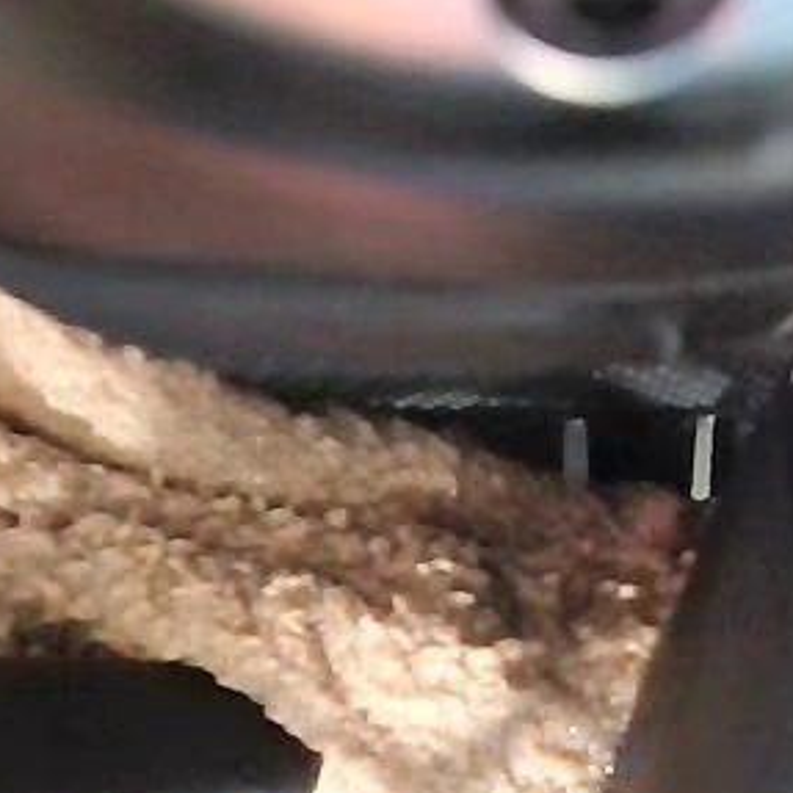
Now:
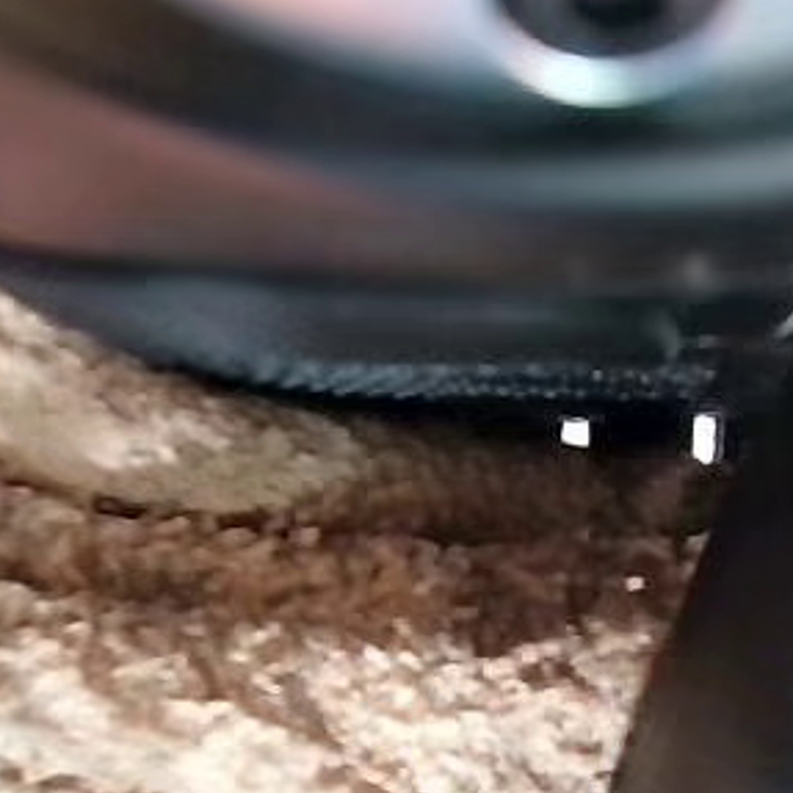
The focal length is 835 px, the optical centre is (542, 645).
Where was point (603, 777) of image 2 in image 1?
moved
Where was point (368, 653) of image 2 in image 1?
moved
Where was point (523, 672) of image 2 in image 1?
moved
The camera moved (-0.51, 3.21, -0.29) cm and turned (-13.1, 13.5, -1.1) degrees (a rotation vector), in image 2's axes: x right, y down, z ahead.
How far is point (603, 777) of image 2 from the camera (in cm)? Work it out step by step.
Same point in image 1: it moved, so can't triangulate
Depth by eye ≈ 7.6 cm
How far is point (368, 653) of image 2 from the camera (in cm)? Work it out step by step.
Same point in image 1: it moved, so can't triangulate
Depth by eye ≈ 7.1 cm
